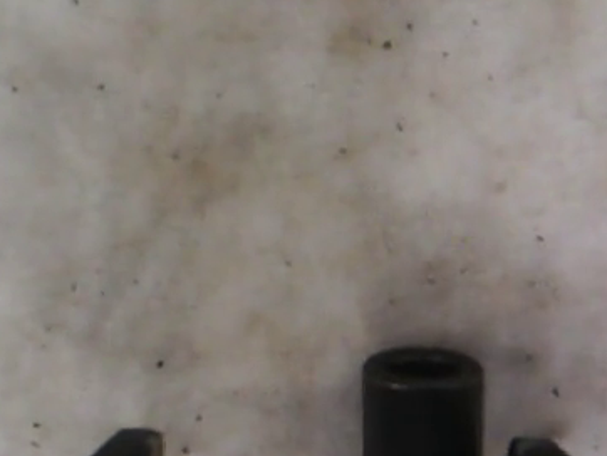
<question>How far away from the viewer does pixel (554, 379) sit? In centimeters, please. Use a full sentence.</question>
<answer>Pixel (554, 379) has a depth from the camera of 13 centimeters.</answer>
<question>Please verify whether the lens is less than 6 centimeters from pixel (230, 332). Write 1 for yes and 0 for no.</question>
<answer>0</answer>
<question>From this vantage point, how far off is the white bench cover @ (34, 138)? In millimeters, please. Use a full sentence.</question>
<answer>The white bench cover @ (34, 138) sits 124 millimeters from the camera.</answer>
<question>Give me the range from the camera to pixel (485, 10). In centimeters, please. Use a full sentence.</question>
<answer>Seen from the camera, pixel (485, 10) lies at a depth of 12 centimeters.</answer>
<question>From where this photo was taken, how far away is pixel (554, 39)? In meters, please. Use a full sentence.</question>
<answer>Seen from the camera, pixel (554, 39) lies at a depth of 0.12 meters.</answer>
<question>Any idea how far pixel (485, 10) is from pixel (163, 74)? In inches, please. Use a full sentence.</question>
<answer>Between pixel (485, 10) and pixel (163, 74), the distance is 2 inches.</answer>
